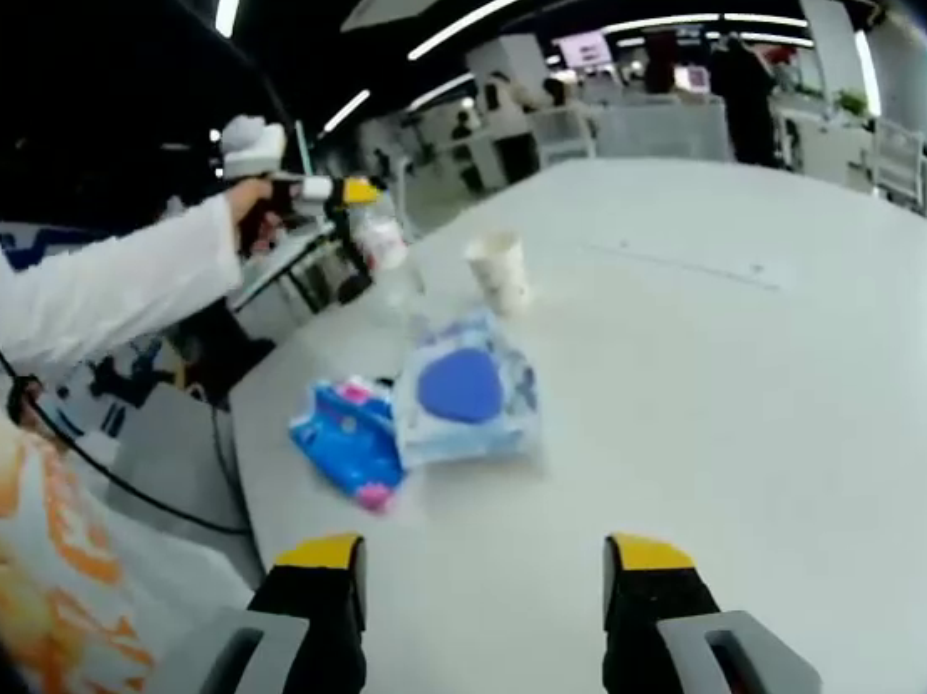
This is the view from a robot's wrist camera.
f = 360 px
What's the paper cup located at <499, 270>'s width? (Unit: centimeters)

5.3 cm

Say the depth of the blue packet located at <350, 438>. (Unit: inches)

11.9 in

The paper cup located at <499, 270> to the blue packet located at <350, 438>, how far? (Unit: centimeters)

23.5 cm

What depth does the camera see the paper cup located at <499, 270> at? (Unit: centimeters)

37.8 cm

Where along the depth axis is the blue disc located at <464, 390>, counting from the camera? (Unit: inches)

12.5 in

